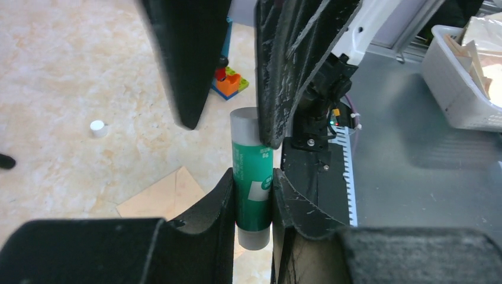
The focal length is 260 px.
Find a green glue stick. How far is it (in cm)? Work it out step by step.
Position in the image: (253, 158)
Endpoints: (234, 179), (272, 177)
Apparent span = sqrt((272 - 234)^2 + (179 - 177)^2) = 38 px
Real span: about 1.8 cm
Distance from the camera = focal length * real span / apparent span = 260 * 1.8 / 38 = 12.3 cm
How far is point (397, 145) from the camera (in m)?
0.52
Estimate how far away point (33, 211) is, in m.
0.34
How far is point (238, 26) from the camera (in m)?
0.64
